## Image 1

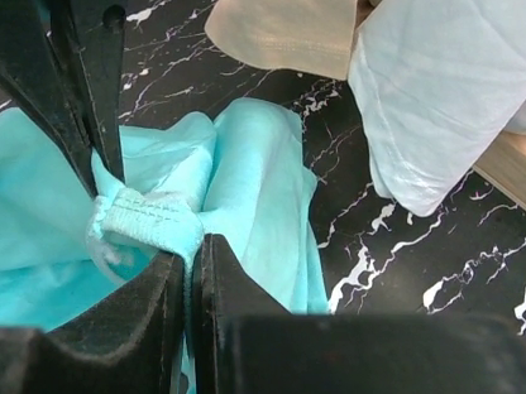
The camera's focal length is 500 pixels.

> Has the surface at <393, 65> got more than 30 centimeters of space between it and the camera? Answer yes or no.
No
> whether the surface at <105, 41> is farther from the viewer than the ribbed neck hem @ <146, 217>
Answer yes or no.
Yes
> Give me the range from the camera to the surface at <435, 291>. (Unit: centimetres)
40.9 centimeters
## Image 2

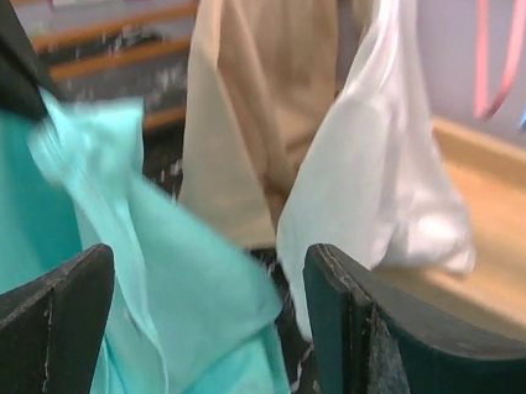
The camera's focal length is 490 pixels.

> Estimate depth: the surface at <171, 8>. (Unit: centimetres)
63.5 centimeters
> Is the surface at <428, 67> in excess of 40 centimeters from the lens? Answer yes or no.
Yes
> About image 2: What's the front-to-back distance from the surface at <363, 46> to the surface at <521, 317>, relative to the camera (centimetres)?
25.1 centimeters
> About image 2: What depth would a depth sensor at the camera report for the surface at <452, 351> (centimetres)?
6.5 centimeters
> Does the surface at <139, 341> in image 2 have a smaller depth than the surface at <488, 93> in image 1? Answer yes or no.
No
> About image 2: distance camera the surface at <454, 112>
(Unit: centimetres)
67.1 centimeters
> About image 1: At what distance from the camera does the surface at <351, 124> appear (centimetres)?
46.0 centimeters
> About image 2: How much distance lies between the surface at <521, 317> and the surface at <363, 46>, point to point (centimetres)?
37.2 centimeters
